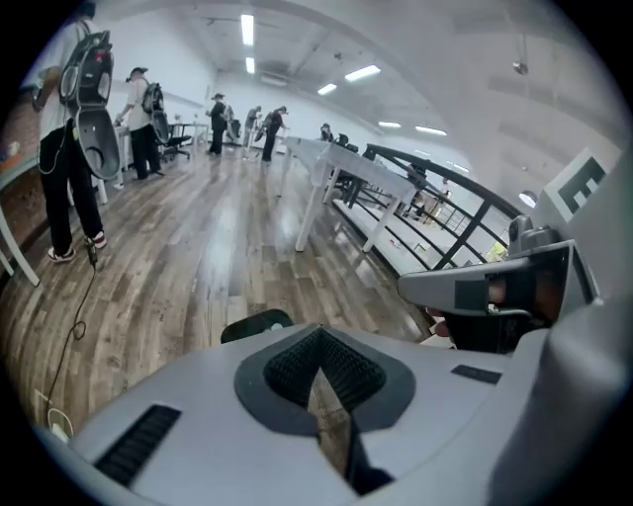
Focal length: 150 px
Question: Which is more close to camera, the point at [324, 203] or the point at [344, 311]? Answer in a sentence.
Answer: That would be the point at [344, 311].

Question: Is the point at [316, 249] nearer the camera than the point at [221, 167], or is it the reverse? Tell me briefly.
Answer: The point at [316, 249], by the look of it.

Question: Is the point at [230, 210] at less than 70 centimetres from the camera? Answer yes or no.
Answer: No.

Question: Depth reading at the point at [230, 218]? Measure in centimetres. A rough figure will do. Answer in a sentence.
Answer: Its depth is about 117 centimetres.

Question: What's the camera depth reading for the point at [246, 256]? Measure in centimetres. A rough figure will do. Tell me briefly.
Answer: Depth: 92 centimetres.

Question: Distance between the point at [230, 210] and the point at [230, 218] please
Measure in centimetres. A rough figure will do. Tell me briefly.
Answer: About 17 centimetres, straight-line.

